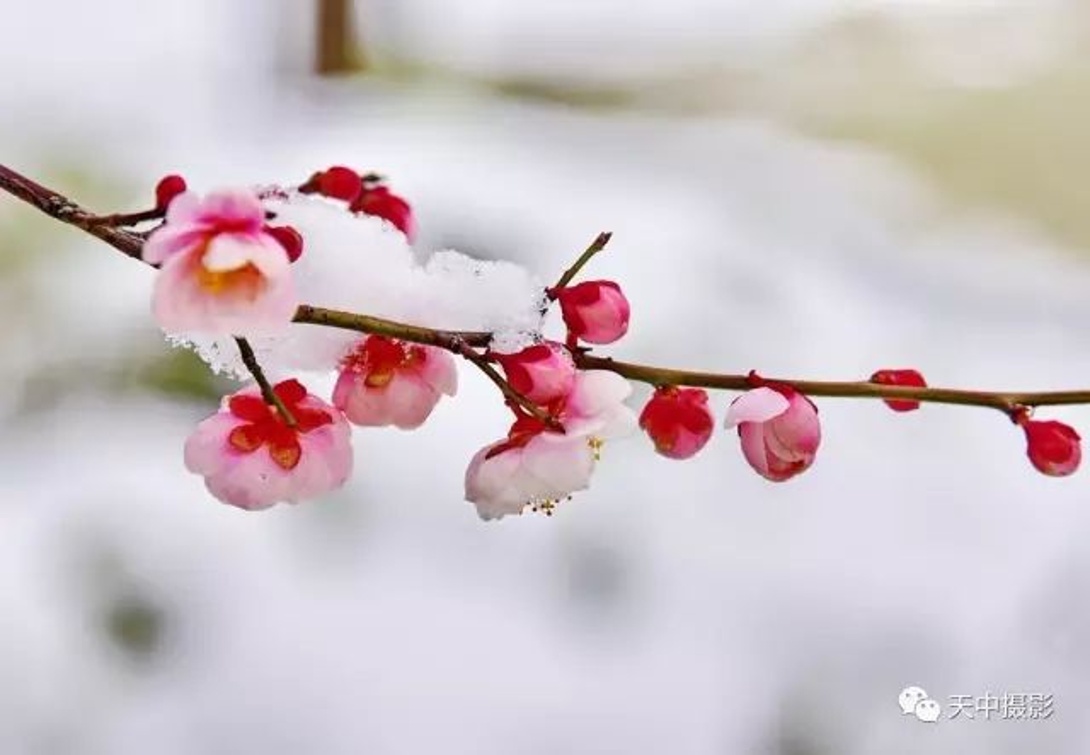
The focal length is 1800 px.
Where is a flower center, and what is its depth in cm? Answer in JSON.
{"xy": [275, 425], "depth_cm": 25.4}
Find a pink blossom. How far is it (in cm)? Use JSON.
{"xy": [271, 449], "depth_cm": 25.3}
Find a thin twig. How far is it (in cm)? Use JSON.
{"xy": [510, 389], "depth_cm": 24.5}
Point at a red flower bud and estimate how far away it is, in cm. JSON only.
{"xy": [595, 311], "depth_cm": 25.0}
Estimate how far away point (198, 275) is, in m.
0.22
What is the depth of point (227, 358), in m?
0.27
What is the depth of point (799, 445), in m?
0.25
